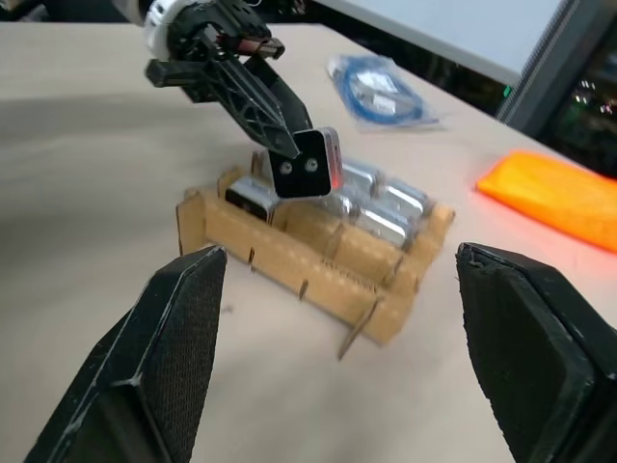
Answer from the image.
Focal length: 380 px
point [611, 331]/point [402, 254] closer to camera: point [611, 331]
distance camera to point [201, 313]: 0.083 meters
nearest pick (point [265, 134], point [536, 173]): point [265, 134]
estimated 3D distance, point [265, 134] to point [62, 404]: 0.193 meters
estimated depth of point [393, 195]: 0.330 meters
